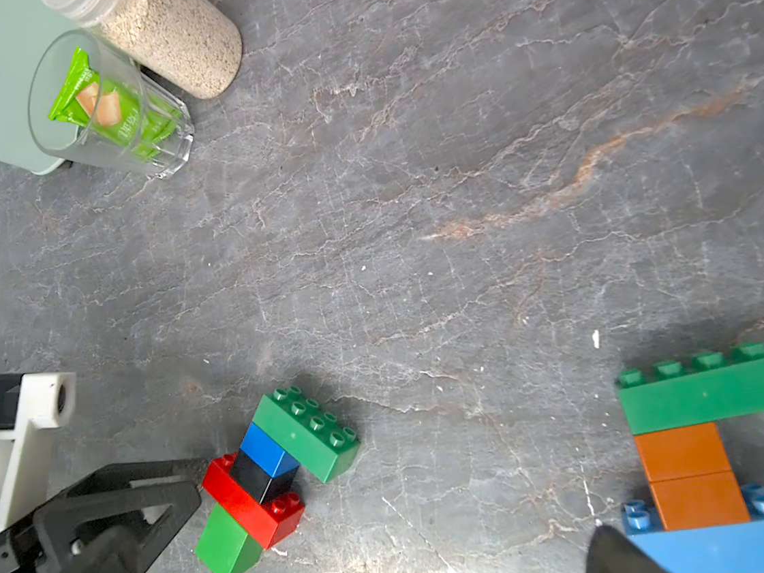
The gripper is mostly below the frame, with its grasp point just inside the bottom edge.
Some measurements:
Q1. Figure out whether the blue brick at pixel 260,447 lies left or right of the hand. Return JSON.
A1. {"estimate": "left"}

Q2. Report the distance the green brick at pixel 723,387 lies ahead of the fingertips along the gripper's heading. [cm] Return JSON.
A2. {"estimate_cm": 9.5}

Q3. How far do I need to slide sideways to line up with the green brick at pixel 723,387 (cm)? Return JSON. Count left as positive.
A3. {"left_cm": -15.3}

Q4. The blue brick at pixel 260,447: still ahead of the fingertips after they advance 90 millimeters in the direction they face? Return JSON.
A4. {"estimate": true}

